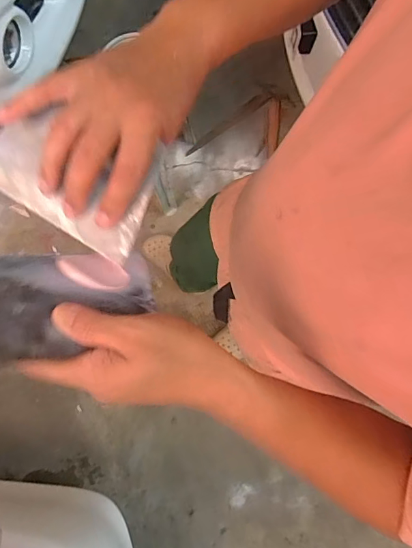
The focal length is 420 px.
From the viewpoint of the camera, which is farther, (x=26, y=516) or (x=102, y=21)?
(x=102, y=21)

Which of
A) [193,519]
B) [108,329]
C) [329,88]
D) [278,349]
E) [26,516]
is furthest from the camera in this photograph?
[193,519]

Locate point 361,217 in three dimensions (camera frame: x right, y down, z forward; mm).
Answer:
(111, -41, 306)

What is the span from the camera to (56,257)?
32.9cm

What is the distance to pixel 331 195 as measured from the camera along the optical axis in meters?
0.34

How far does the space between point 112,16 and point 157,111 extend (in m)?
1.75

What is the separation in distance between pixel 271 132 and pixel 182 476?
1.33m

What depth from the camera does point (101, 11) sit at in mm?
1720

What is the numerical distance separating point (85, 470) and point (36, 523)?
68.1 centimetres

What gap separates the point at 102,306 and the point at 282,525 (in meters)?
1.46

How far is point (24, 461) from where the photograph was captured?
1.50 m

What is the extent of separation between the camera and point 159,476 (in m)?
1.50

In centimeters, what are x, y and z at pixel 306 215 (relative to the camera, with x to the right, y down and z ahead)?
(8.5, -5.0, 36.3)

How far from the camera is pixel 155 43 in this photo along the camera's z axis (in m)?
0.32

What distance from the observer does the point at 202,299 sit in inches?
61.33

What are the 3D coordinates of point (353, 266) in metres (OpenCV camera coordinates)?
(0.108, -0.005, 0.314)

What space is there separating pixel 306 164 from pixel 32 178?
9.15 inches

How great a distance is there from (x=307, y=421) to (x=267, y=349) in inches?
8.81

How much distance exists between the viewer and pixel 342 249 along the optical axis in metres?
0.32

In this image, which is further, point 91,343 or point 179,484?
point 179,484

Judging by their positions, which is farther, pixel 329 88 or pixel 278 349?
pixel 278 349

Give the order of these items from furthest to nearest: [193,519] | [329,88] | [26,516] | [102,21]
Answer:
[102,21], [193,519], [26,516], [329,88]

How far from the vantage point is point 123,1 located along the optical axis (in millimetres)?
1744
